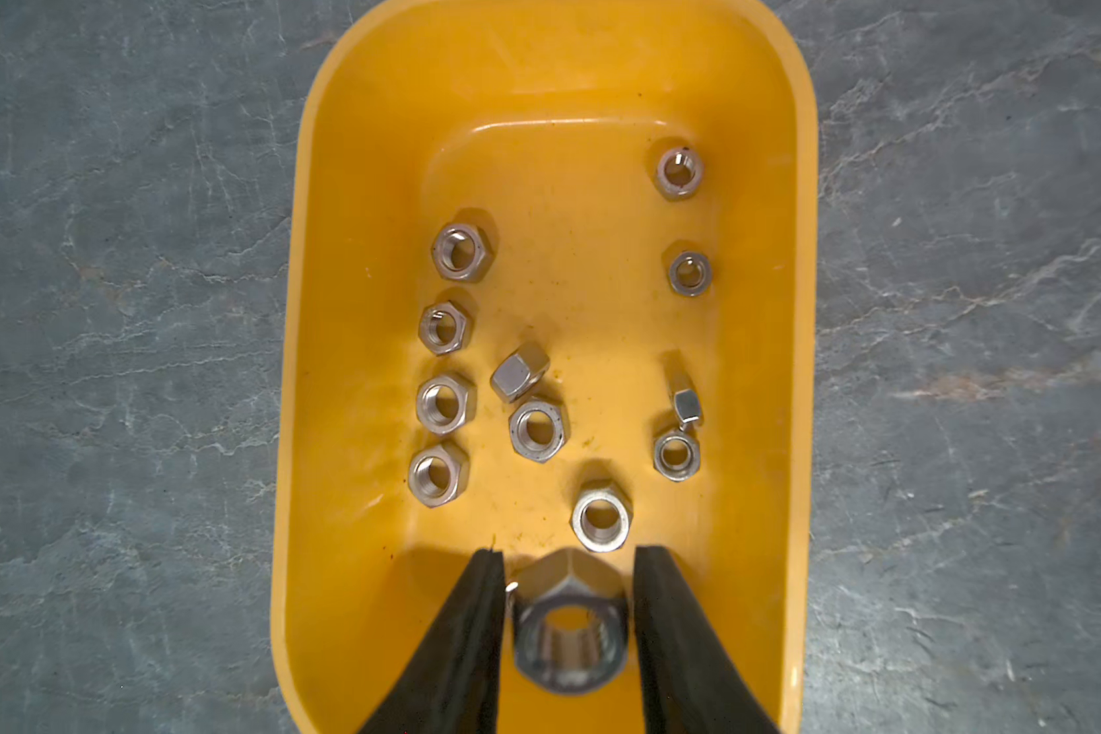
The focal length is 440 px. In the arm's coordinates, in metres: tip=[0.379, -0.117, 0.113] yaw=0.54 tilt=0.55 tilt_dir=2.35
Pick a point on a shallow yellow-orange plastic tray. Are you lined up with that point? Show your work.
Shallow yellow-orange plastic tray: at (504, 97)
Going straight down, the gripper lands at: (560, 576)
Error right in the picture ≈ -0.037 m
Error up in the picture ≈ 0.149 m
Picture right, in the arm's axes = (cos(yaw), sin(yaw)) = (cos(0.54), sin(0.54)) = (0.858, 0.514)
Picture up, in the arm's axes = (-sin(yaw), cos(yaw)) = (-0.514, 0.858)
Move = error right * picture right + error up * picture up = -0.037 * (0.858, 0.514) + 0.149 * (-0.514, 0.858) = (-0.108, 0.109) m
New position = tip + move = (0.379, -0.117) + (-0.108, 0.109) = (0.271, -0.008) m
Distance to move = sqrt((-0.108)^2 + 0.109^2) = 0.153 m
Lined up (within 0.02 m)? 0.153 >= 0.02, so no
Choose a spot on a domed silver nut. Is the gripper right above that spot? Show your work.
Domed silver nut: at (438, 465)
Going straight down, the gripper lands at: (560, 576)
Error right in the picture ≈ -0.071 m
Error up in the picture ≈ -0.002 m
Picture right, in the arm's axes = (cos(yaw), sin(yaw)) = (cos(0.54), sin(0.54)) = (0.858, 0.514)
Picture up, in the arm's axes = (-sin(yaw), cos(yaw)) = (-0.514, 0.858)
Move = error right * picture right + error up * picture up = -0.071 * (0.858, 0.514) + (-0.002) * (-0.514, 0.858) = (-0.060, -0.038) m
New position = tip + move = (0.379, -0.117) + (-0.060, -0.038) = (0.319, -0.155) m
Distance to move = sqrt((-0.060)^2 + (-0.038)^2) = 0.071 m
Lined up (within 0.02 m)? 0.071 >= 0.02, so no
